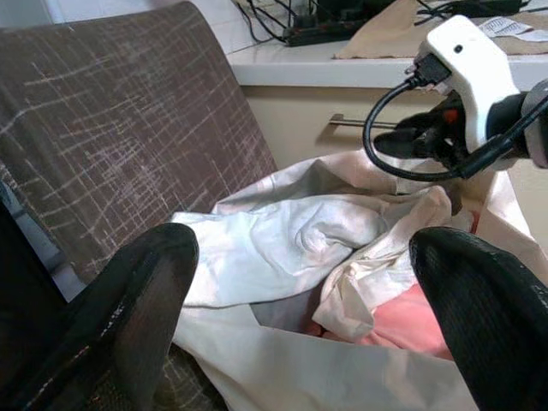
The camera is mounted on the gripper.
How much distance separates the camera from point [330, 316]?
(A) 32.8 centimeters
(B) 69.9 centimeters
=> A
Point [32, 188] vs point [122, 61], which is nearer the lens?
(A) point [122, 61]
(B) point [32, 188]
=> B
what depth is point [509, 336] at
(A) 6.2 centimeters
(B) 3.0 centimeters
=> A
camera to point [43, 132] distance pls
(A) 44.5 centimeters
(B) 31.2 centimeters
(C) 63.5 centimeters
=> B
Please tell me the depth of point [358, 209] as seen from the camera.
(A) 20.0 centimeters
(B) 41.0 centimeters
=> B
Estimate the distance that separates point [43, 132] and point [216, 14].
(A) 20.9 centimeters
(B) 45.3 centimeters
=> B
